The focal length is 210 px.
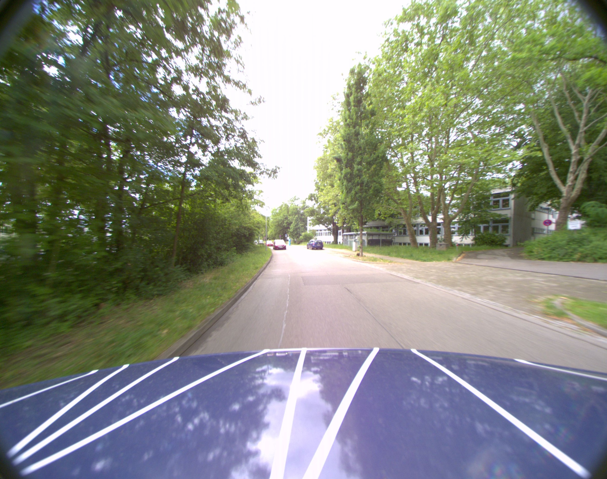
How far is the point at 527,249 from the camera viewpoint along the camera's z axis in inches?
579

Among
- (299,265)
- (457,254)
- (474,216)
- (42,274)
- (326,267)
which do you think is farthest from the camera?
(474,216)

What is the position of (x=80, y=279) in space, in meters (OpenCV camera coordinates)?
(-4.47, 0.75, 4.25)

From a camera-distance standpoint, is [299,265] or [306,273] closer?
[306,273]

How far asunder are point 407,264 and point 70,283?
44.1 ft

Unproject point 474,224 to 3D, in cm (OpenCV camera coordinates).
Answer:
(2416, -249, 3038)

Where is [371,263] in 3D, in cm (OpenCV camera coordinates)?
(402, 133, 1288)

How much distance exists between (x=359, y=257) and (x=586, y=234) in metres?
13.5

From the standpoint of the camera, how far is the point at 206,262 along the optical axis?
1136cm

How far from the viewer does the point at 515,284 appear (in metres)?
6.95

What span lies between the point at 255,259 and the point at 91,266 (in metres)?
11.4

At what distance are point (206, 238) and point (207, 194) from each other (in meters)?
1.97

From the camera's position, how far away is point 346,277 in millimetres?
9090

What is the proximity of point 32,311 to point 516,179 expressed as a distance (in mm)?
36922

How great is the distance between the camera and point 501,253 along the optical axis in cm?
1827

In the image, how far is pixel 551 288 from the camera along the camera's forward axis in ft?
20.8

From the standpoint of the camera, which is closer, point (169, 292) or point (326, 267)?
point (169, 292)

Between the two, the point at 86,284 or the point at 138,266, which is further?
the point at 138,266

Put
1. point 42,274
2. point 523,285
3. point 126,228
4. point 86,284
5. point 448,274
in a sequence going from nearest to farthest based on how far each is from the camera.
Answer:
1. point 42,274
2. point 86,284
3. point 126,228
4. point 523,285
5. point 448,274

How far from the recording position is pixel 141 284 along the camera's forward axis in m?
6.12

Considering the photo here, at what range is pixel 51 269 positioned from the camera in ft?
12.3

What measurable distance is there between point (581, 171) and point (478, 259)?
12794mm

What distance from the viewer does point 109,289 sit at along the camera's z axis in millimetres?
4686
